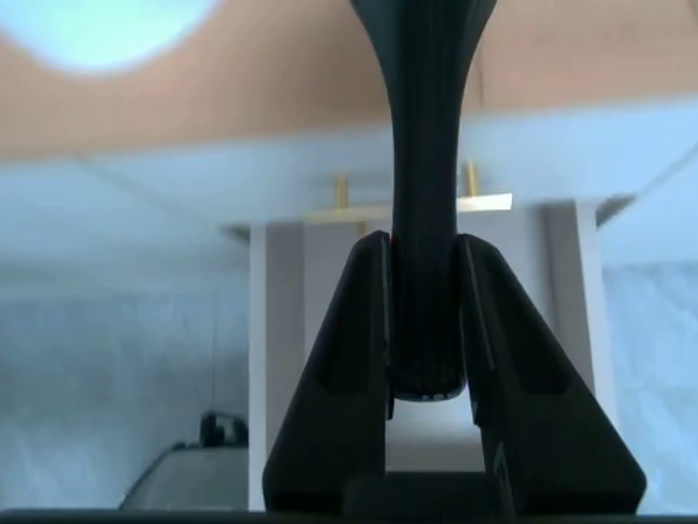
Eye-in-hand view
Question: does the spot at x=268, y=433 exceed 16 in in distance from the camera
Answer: Yep

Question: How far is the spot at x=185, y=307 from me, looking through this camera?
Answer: About 112.9 cm.

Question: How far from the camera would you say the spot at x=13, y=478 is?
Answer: Roughly 120.4 cm.

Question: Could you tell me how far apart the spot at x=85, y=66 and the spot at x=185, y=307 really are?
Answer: Looks like 89.9 cm.

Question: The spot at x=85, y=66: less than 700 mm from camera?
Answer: Yep

